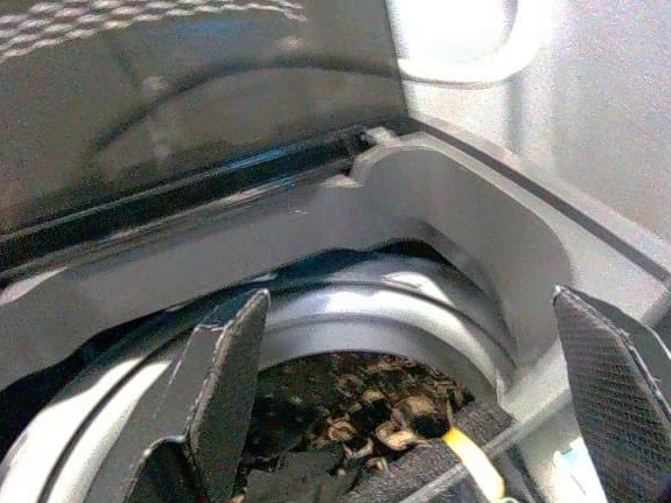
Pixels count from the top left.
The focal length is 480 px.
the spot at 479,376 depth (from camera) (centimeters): 43.1
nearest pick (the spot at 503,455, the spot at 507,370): spot at 503,455
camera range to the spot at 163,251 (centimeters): 38.8
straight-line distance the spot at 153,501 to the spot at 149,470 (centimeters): 0.5
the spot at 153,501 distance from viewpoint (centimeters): 6.6
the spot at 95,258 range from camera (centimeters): 37.7
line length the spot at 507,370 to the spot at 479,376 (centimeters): 3.8
